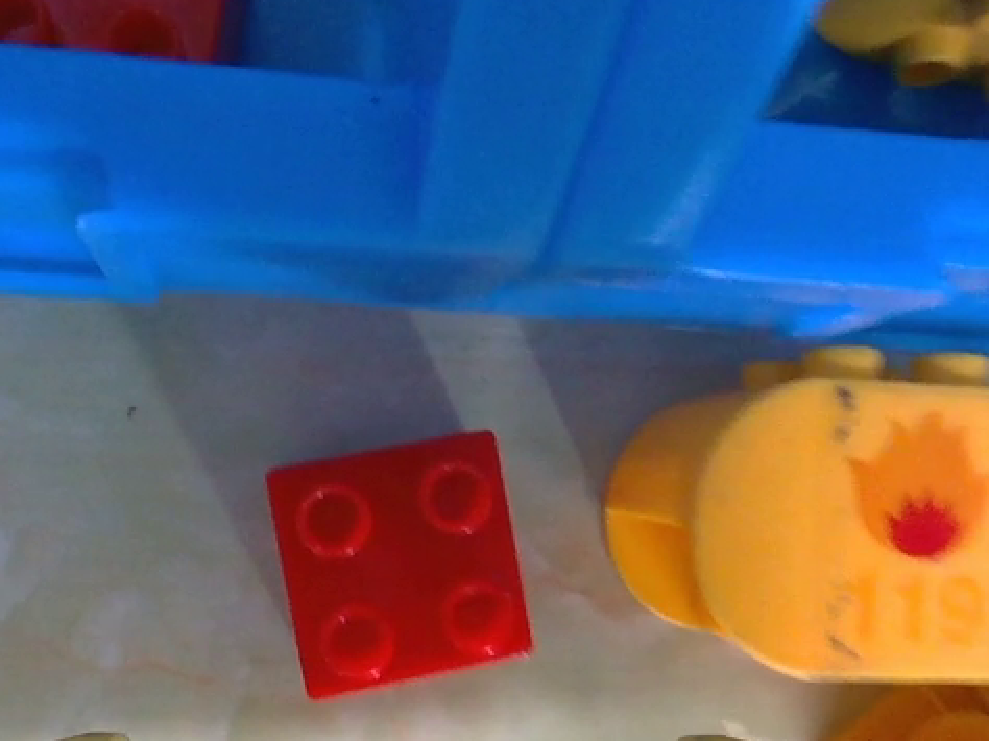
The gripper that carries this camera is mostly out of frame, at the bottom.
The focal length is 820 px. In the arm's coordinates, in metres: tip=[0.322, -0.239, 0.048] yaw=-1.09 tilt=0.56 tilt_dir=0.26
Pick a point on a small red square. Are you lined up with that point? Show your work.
Small red square: at (395, 537)
Spot straight below the gripper: (389, 698)
Error right in the image ≈ 0.000 m
Error up in the image ≈ 0.022 m
Image right, in the arm's axes = (cos(yaw), sin(yaw)) = (cos(-1.09), sin(-1.09)) = (0.462, -0.887)
Image up, in the arm's axes = (-sin(yaw), cos(yaw)) = (0.887, 0.462)
Move = error right * image right + error up * image up = 0.000 * (0.462, -0.887) + 0.022 * (0.887, 0.462) = (0.020, 0.010) m
Target = tip + move = (0.322, -0.239) + (0.020, 0.010) = (0.342, -0.229) m
Length of the move = sqrt(0.020^2 + 0.010^2) = 0.022 m
Lined up (within 0.02 m)? 0.022 >= 0.02, so no
